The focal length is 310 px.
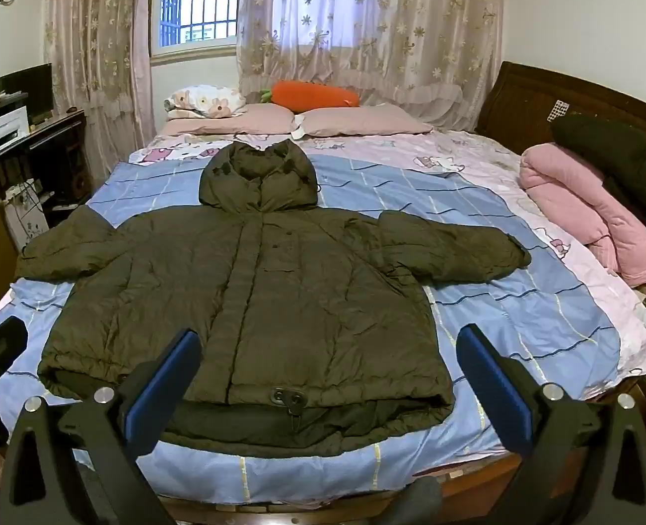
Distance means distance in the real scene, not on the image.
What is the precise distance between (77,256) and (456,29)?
7.036ft

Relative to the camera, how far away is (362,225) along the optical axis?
0.610 meters

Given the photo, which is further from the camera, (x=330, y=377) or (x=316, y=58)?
(x=316, y=58)

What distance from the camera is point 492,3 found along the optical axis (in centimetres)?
120.7

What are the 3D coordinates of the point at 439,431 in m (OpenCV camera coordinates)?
(0.138, 0.208, 0.311)

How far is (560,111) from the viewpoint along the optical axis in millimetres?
1094

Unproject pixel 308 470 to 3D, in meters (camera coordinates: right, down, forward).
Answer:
(-0.018, 0.237, 0.289)

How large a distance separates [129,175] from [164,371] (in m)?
1.118

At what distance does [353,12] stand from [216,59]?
0.837 m

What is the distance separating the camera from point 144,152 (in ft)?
3.701

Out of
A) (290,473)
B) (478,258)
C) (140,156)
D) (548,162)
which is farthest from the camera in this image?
(140,156)

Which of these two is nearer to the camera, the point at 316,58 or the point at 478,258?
the point at 478,258

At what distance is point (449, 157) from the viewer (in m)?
1.187

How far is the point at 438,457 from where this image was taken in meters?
0.309

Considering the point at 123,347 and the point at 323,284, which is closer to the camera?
the point at 123,347

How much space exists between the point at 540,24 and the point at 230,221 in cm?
203.4

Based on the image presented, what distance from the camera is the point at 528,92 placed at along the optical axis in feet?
4.322

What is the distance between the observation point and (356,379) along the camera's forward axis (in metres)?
0.332

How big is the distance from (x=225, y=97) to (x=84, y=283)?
45.91 inches

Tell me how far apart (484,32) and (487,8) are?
187 millimetres

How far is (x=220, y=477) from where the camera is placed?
27.8 centimetres

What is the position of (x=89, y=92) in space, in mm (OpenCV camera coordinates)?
(-1470, -1014, 1250)

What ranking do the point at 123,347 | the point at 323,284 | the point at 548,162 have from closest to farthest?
the point at 123,347 → the point at 323,284 → the point at 548,162
